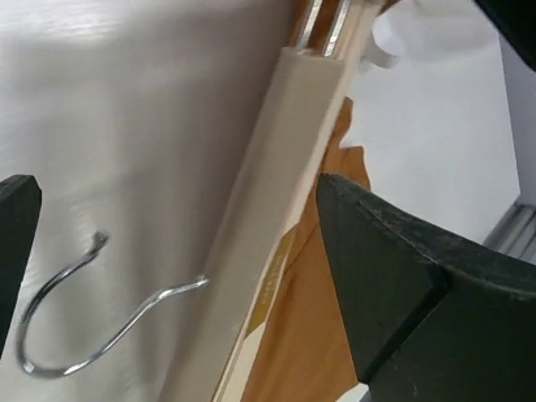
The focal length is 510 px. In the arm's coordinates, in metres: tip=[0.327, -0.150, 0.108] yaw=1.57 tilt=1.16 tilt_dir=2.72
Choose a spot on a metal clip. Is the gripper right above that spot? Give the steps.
Metal clip: pixel (38, 371)
Where the gripper would land: (26, 182)
Error right in the picture ≈ 0.009 m
Error up in the picture ≈ -0.084 m
Picture right, in the arm's axes = (cos(yaw), sin(yaw)) = (cos(1.57), sin(1.57)) = (0.001, 1.000)
Picture up, in the arm's axes = (-sin(yaw), cos(yaw)) = (-1.000, 0.001)
Move = error right × picture right + error up × picture up = 0.009 × (0.001, 1.000) + (-0.084) × (-1.000, 0.001) = (0.084, 0.009) m
Target = tip + move = (0.327, -0.150) + (0.084, 0.009) = (0.411, -0.141) m
Distance to move = √(0.084² + 0.009²) = 0.084 m
Lined up (within 0.02 m)? 0.084 ≥ 0.02, so no
